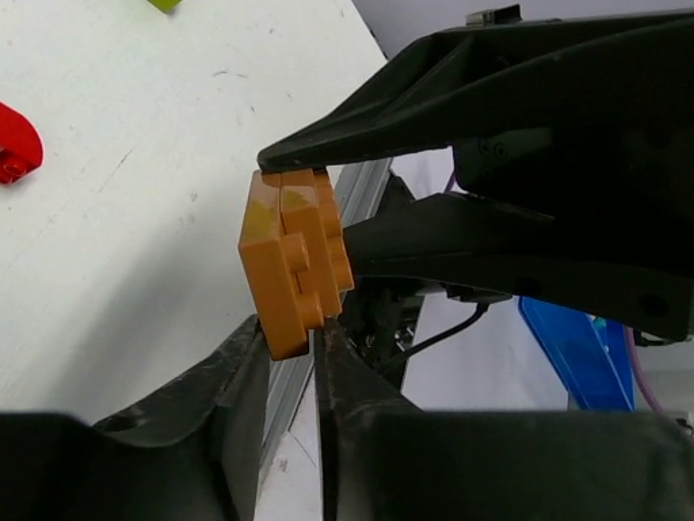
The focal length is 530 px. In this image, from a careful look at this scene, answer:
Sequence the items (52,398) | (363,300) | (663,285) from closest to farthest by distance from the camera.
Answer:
1. (663,285)
2. (52,398)
3. (363,300)

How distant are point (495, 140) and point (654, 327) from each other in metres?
0.079

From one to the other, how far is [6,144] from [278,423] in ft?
0.809

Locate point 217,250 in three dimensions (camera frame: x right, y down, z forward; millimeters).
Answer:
(-88, -7, 359)

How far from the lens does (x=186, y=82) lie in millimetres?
359

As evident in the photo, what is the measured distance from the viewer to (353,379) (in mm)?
95

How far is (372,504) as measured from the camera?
3.1 cm

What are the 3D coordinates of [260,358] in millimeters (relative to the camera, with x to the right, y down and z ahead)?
(-20, 22, 120)

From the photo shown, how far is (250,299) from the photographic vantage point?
0.376 m

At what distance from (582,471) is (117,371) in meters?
0.293

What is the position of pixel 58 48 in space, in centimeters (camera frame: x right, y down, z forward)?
(-16.1, -11.9, 28.6)

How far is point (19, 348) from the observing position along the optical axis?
245mm

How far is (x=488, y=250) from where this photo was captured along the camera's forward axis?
0.168m

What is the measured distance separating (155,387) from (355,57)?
1.294 feet

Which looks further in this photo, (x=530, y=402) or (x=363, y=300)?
(x=530, y=402)

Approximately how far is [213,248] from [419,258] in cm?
21.6

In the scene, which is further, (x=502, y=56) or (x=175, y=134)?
(x=175, y=134)

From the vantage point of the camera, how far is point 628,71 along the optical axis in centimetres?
12.4

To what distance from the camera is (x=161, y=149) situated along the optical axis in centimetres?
33.3

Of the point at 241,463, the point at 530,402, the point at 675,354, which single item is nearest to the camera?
the point at 241,463

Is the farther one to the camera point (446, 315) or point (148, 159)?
point (446, 315)

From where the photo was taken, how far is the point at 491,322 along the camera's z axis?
0.730 m

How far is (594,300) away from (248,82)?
0.329 metres
